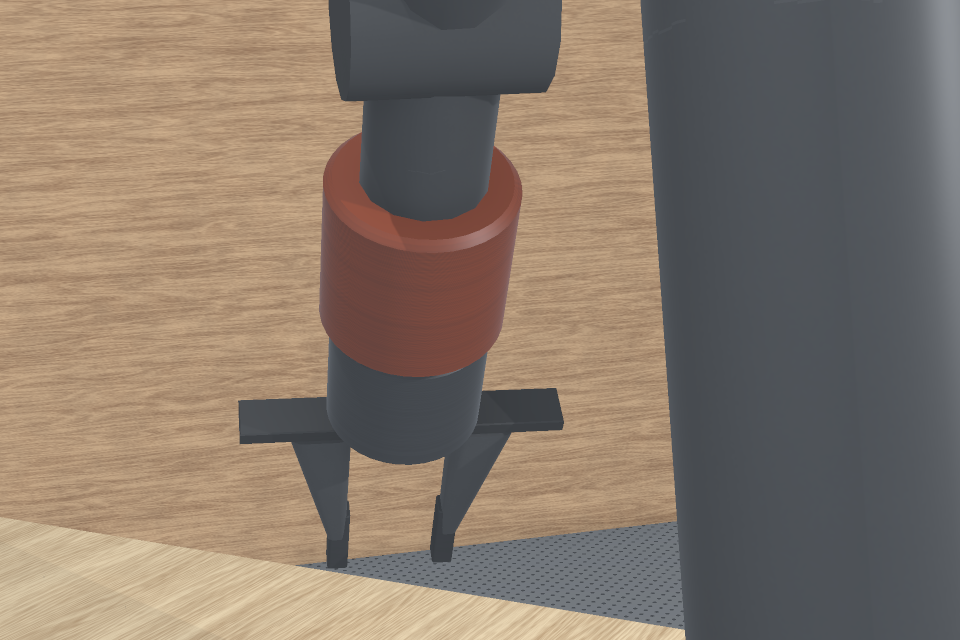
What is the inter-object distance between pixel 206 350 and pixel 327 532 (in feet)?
9.482

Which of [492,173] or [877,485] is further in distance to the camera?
[492,173]

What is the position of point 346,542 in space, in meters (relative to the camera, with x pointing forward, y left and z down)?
(0.656, 0.057, 0.095)

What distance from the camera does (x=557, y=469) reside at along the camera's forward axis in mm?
3738

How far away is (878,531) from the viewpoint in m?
0.174

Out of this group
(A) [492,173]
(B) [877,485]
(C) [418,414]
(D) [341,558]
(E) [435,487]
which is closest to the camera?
(B) [877,485]

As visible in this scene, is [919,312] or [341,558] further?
[341,558]

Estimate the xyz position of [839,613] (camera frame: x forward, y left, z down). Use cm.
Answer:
(17.5, -4.1, 3.4)

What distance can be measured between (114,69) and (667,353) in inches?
129.43

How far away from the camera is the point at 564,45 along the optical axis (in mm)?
3558

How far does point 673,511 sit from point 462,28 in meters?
3.467

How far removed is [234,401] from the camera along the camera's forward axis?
11.549ft

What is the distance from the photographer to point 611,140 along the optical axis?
3625 mm

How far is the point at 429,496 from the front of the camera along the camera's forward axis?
3.672 meters

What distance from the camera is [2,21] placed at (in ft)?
10.692

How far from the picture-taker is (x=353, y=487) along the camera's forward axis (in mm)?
3623

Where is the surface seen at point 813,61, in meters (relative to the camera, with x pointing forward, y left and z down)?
(0.174, -0.038, -0.029)

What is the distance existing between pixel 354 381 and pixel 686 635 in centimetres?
37.3

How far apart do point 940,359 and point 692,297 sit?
0.097 ft

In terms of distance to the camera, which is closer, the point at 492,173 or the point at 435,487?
the point at 492,173

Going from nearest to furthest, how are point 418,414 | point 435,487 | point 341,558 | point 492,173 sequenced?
point 492,173 → point 418,414 → point 341,558 → point 435,487

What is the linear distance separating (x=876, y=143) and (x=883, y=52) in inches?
0.41

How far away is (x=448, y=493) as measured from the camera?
0.638m
